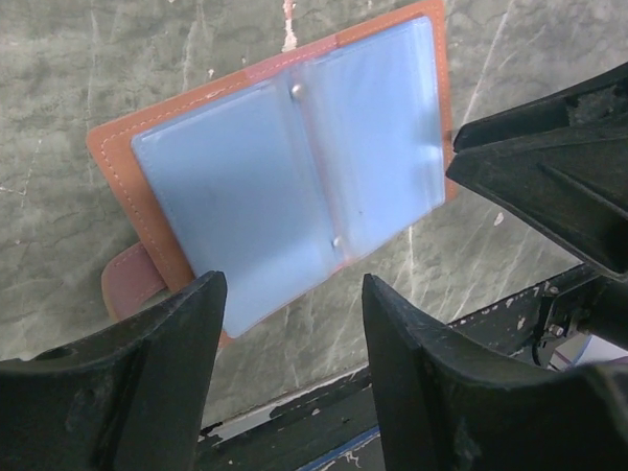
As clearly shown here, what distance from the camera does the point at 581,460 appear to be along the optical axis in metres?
0.038

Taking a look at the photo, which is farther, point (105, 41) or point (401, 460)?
point (105, 41)

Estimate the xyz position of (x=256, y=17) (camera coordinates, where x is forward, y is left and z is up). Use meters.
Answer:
(0.146, 0.021, 0.079)

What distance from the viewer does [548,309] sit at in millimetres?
365

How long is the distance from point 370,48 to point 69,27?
109 mm

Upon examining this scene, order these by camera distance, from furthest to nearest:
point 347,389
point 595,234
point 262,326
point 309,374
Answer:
1. point 347,389
2. point 309,374
3. point 262,326
4. point 595,234

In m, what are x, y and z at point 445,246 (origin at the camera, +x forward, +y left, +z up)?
(0.259, -0.083, -0.007)

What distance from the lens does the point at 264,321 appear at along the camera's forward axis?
0.642 ft

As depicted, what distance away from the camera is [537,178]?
0.533 ft

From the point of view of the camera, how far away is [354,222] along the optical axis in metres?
0.194

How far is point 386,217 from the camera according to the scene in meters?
0.205

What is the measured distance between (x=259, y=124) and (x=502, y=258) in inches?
8.98

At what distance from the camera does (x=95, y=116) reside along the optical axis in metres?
0.128

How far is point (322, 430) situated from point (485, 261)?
16.0 cm

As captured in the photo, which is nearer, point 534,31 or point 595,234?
point 595,234

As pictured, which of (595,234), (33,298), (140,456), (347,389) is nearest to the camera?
(140,456)

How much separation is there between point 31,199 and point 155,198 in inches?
1.44

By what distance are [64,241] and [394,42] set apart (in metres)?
0.150

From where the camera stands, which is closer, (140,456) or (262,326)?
(140,456)

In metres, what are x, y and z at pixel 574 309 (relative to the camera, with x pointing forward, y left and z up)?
(0.387, -0.247, -0.070)

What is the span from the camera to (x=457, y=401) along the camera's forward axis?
0.058 meters

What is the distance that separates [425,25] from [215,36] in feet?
0.306

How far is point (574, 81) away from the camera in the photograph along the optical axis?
0.280 metres
